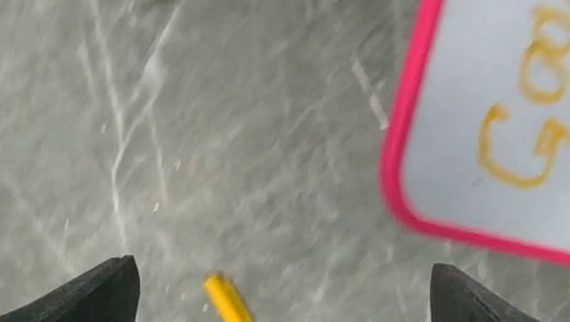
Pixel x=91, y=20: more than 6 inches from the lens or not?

Yes

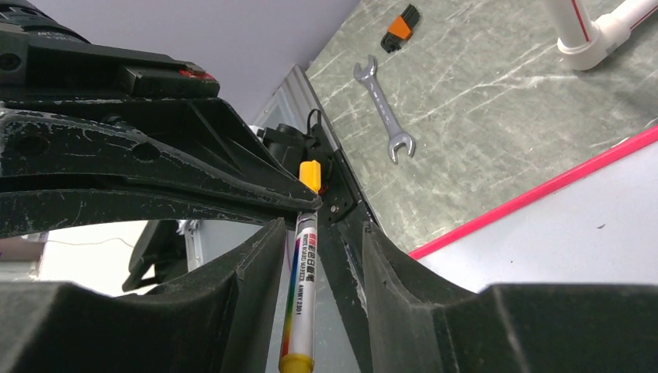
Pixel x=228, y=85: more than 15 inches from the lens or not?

Yes

